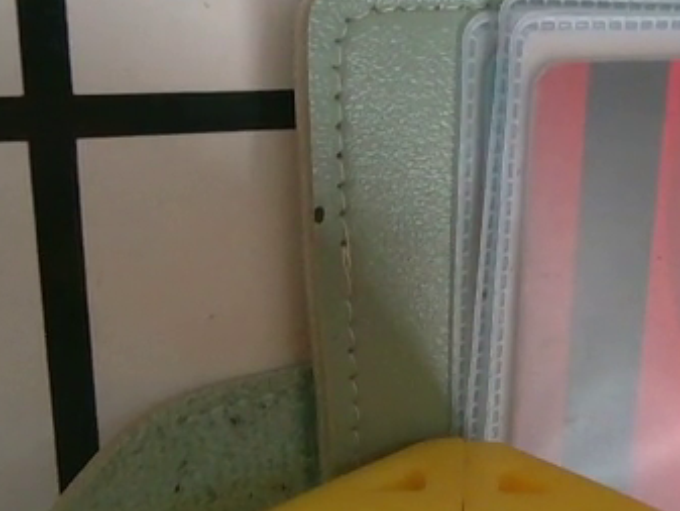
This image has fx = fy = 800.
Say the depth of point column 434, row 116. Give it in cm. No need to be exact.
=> 8 centimetres
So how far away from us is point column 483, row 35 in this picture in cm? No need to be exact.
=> 8 centimetres
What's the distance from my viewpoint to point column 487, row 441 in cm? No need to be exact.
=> 9 centimetres
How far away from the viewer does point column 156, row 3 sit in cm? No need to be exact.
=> 7 centimetres
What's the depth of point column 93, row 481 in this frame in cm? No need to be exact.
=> 8 centimetres
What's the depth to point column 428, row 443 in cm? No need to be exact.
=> 9 centimetres
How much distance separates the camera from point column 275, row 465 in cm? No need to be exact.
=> 9 centimetres
